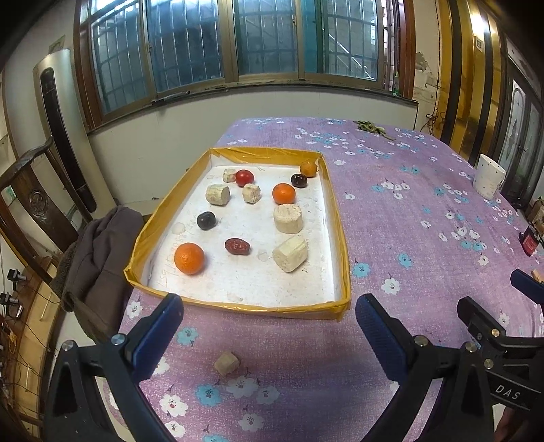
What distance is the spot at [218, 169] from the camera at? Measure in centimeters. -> That's 40.4 cm.
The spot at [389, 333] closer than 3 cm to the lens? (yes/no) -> No
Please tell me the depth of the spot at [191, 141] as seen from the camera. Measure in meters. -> 1.366 m or so.
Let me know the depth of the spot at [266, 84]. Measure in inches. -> It's 43.4 in away.
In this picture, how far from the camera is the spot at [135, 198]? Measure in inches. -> 67.3 in or so.
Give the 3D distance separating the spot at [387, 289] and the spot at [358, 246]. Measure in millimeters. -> Straight line: 71 mm.
